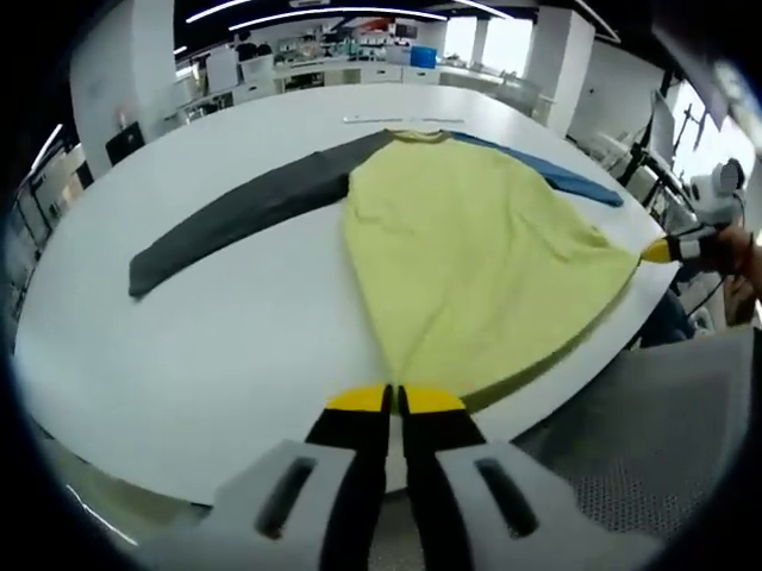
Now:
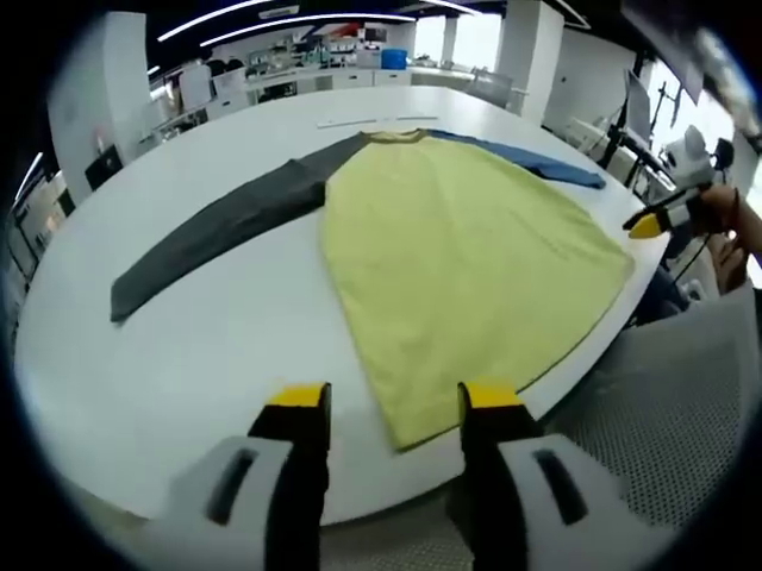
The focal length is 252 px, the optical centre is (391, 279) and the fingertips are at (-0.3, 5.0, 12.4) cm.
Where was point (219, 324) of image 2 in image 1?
[237, 306]
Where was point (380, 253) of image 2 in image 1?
[397, 250]
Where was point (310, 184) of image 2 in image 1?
[334, 176]
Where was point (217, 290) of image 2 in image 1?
[238, 273]
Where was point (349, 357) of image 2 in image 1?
[359, 348]
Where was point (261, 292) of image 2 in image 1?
[281, 277]
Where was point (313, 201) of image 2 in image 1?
[337, 192]
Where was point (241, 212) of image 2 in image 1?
[266, 198]
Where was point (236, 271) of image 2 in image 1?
[258, 256]
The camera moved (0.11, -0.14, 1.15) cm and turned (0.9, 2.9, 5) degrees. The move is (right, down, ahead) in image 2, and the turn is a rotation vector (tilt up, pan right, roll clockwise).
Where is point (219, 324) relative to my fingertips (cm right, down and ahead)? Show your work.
Same point in image 1: (237, 306)
Lens distortion: too large to triangulate
Estimated depth ≈ 16.9 cm
Right of the camera ≈ -14.1 cm
Down from the camera ≈ 3.7 cm
Offset = (right, down, depth) - fingertips = (-14.1, 3.7, 16.9) - (-0.3, 5.0, 12.4) = (-13.8, -1.3, 4.5) cm
Is that point where the fingertips would close? no
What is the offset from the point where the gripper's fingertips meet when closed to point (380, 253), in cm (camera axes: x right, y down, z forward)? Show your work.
Same point in image 1: (397, 250)
Lens distortion: small
Corrected for the turn = (397, 250) rotated by (-0.9, -2.9, -5) degrees = (382, 254)
Shift in x = 382 - 380 = 2 px, too small to triangulate
Estimated depth ≈ 22.1 cm
Right of the camera = (x - centre x) * depth / focal length = (380 - 391) * 22.1 / 252 = -1.0 cm
Down from the camera = (y - centre y) * depth / focal length = (253 - 279) * 22.1 / 252 = -2.3 cm
Offset = (right, down, depth) - fingertips = (-1.0, -2.3, 22.1) - (-0.3, 5.0, 12.4) = (-0.7, -7.3, 9.7) cm
Is that point where the fingertips would close? no
